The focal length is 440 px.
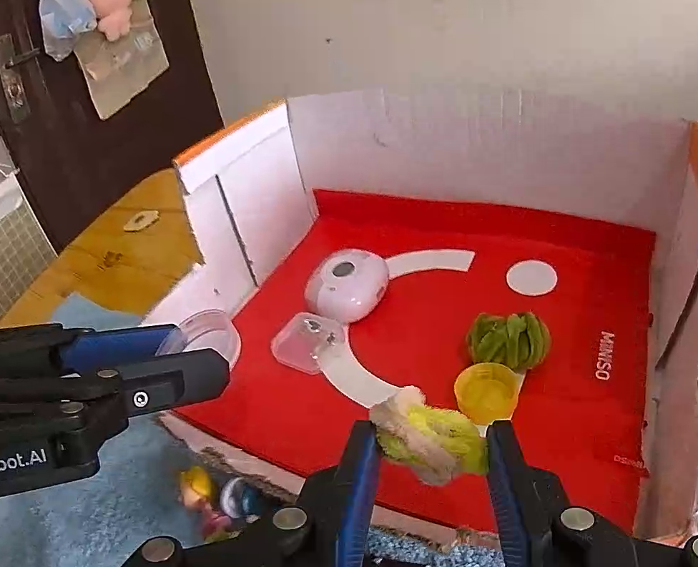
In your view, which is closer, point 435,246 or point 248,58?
point 435,246

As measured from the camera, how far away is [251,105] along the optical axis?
1.531 meters

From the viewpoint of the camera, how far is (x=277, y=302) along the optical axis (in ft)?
0.976

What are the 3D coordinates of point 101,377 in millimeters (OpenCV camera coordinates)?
(-78, 27, 120)

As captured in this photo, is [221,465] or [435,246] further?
[435,246]

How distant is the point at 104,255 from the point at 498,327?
1.438 feet

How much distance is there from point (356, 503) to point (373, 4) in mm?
1325

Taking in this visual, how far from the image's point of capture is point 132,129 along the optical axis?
126.6cm

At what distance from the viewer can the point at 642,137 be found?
19.9 cm

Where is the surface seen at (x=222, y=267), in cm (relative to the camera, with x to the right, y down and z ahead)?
(-8.7, -1.2, 29.3)

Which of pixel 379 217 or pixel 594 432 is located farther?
pixel 379 217

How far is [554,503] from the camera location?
0.075m

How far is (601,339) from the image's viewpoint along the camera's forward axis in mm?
210

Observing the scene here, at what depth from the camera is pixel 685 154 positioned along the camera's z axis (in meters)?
0.187

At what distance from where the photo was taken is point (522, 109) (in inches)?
9.31

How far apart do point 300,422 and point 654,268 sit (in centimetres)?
23.4

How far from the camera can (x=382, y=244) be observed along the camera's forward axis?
31.9 centimetres

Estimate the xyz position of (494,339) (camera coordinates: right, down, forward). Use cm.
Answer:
(6.9, 2.6, 20.0)

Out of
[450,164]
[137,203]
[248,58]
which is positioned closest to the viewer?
[450,164]

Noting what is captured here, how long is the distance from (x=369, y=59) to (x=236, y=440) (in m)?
1.268

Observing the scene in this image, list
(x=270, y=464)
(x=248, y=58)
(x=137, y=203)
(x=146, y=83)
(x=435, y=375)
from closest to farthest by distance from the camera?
(x=270, y=464) → (x=435, y=375) → (x=137, y=203) → (x=146, y=83) → (x=248, y=58)

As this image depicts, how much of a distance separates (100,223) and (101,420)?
1.704 ft

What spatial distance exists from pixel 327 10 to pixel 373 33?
0.553 ft
